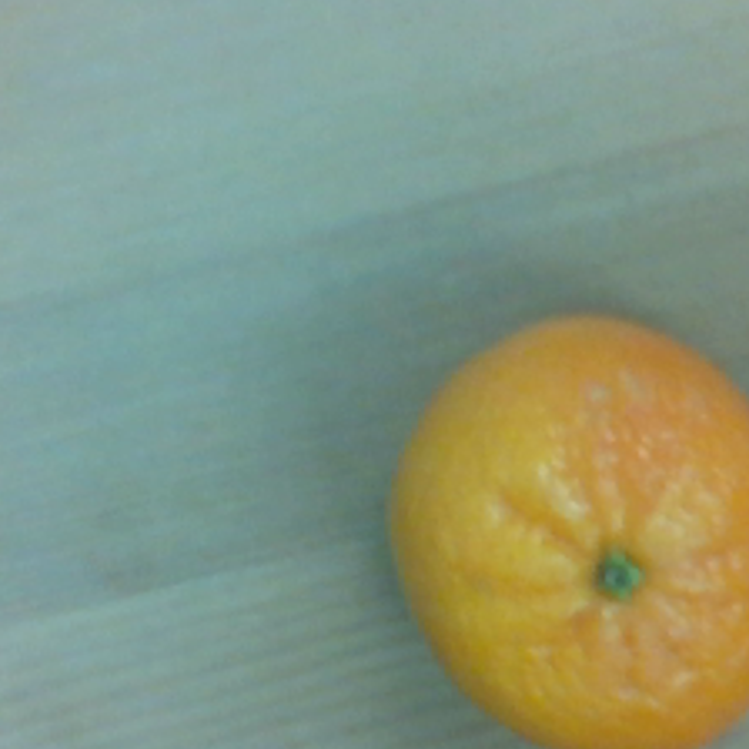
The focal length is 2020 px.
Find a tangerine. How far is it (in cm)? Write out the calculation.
Location: (603, 536)
Edges: (458, 684), (744, 398)
Size in pixels = √((744 - 458)² + (684 - 398)²) = 404 px
Actual size ≈ 4.5 cm
Depth = focal length × actual size / size in pixels = 2020 × 4.5 / 404 = 22.5 cm
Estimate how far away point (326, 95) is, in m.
0.249
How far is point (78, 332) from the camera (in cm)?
24.8
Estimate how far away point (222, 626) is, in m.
0.248
